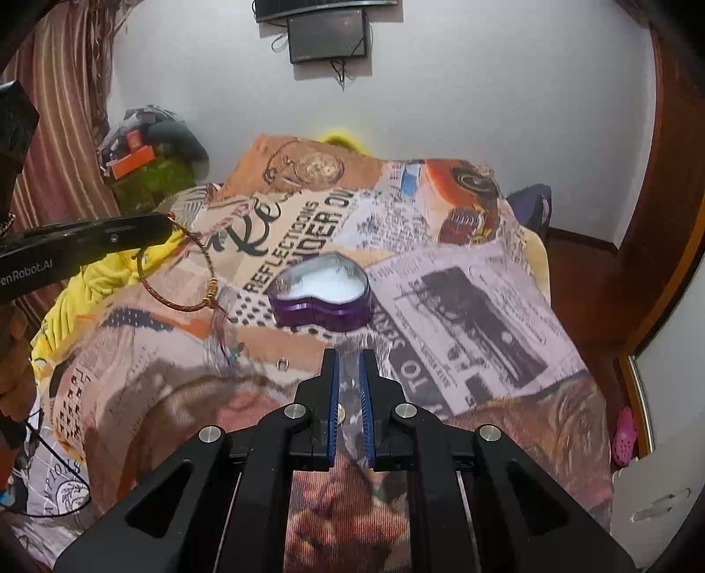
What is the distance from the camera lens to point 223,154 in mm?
1496

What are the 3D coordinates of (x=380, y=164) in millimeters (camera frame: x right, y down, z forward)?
(118, -402, 789)

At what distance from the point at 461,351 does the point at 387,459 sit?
0.177 meters

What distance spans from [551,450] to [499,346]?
0.359 ft

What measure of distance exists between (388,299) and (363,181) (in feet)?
1.493

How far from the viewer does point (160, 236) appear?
130mm

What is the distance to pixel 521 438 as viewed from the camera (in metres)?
0.148

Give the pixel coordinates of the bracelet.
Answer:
(185, 269)

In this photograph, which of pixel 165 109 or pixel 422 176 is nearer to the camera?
pixel 422 176

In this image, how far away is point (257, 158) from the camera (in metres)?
0.681

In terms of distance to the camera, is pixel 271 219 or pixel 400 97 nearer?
pixel 271 219

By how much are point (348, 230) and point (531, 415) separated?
0.328 metres

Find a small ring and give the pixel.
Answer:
(282,364)

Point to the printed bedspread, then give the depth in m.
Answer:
[462,282], 0.294 m

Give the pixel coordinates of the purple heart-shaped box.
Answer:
(324,290)

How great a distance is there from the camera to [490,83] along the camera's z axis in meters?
0.934

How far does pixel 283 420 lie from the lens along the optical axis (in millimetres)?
73

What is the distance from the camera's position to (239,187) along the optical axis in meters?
0.639

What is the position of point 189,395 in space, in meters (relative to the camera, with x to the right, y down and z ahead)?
(-0.127, 0.086, 0.186)

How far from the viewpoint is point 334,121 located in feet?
4.213

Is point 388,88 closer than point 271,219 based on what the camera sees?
No
